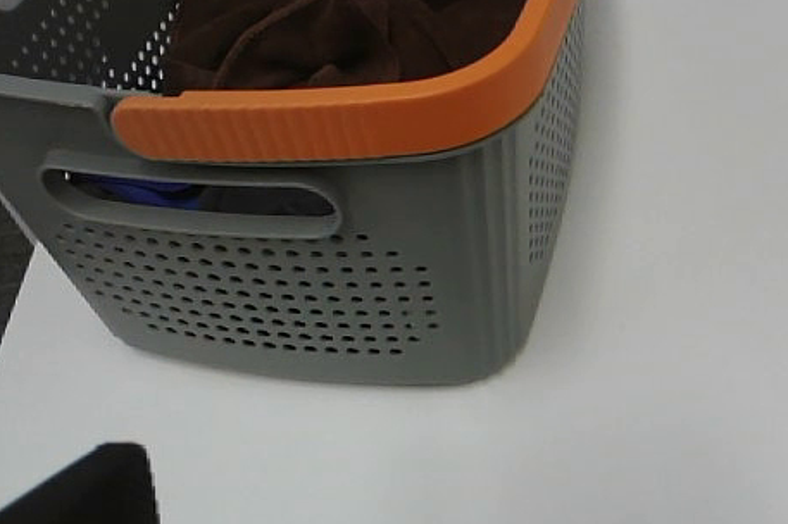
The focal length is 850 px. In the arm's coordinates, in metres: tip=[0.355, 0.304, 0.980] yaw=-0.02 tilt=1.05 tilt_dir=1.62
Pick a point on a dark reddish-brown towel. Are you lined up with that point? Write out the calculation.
Dark reddish-brown towel: pixel (352, 0)
Going straight down, the gripper lands: below the picture
Offset right in the picture ≈ -0.079 m
Offset up in the picture ≈ 0.328 m
Picture right, in the arm's axes = (cos(yaw), sin(yaw)) = (cos(-0.02), sin(-0.02)) = (1.000, -0.020)
Picture up, in the arm's axes = (-sin(yaw), cos(yaw)) = (0.020, 1.000)
Move = offset right × picture right + offset up × picture up = -0.079 × (1.000, -0.020) + 0.328 × (0.020, 1.000) = (-0.072, 0.330) m
New position = tip + move = (0.355, 0.304) + (-0.072, 0.330) = (0.283, 0.634) m
Length of the move = √((-0.072)² + 0.330²) = 0.338 m
Lined up (within 0.02 m)? 0.338 ≥ 0.02, so no
